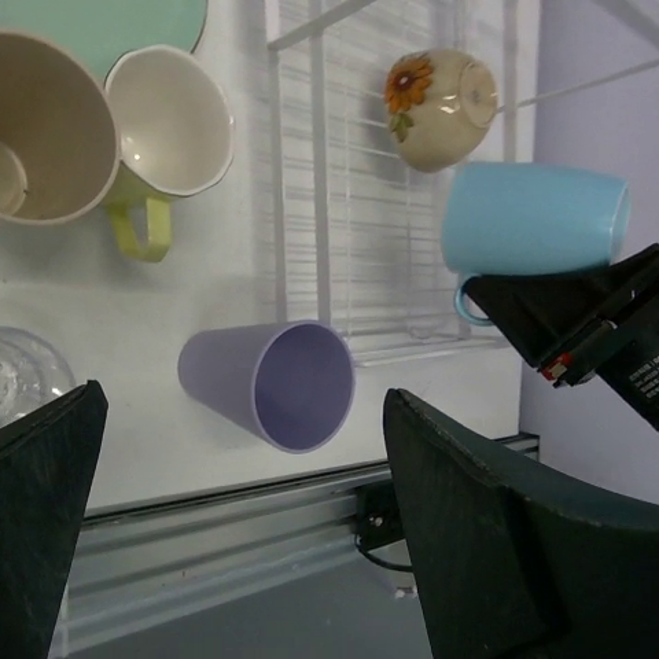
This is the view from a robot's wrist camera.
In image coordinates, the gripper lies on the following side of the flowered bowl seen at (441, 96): left.
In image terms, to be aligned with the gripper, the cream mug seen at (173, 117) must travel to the right.
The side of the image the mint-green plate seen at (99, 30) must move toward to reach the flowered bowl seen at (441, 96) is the right.
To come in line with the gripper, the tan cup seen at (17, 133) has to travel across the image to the right.
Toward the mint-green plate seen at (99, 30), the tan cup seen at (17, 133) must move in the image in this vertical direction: up.
